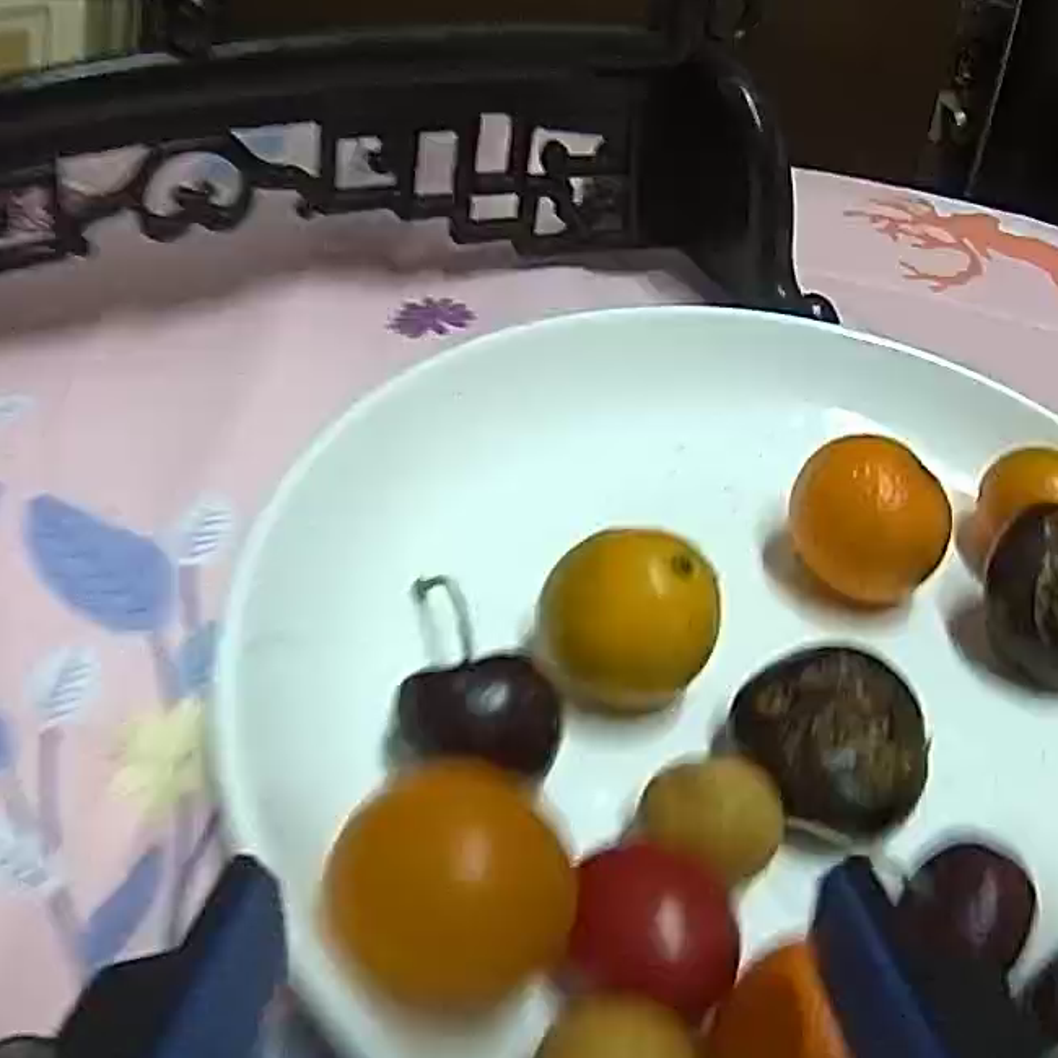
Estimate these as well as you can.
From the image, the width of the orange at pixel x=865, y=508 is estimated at 1.5 in.
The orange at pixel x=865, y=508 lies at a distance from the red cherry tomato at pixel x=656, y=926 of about 4.6 in.
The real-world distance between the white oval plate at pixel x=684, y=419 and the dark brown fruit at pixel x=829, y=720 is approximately 4.5 in.
